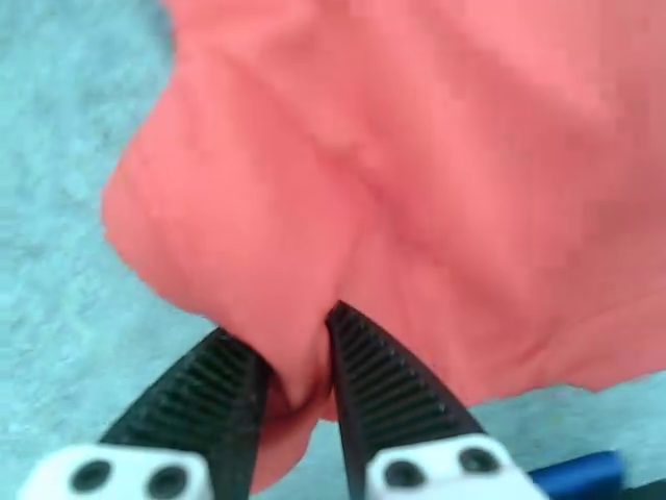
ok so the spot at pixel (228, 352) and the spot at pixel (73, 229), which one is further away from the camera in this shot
It would be the spot at pixel (73, 229).
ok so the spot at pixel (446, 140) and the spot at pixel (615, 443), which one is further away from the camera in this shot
It would be the spot at pixel (615, 443).
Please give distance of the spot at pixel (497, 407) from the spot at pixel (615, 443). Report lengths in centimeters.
About 6.8 cm.
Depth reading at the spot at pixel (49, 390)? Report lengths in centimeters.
That's 18.1 cm.
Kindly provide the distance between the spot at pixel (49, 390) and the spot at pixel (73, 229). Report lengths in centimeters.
Straight line: 6.8 cm.
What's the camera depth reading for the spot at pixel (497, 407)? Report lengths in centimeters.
Close to 20.7 cm.
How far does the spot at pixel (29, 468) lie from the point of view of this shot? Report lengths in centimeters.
The camera is 19.5 cm from the spot at pixel (29, 468).
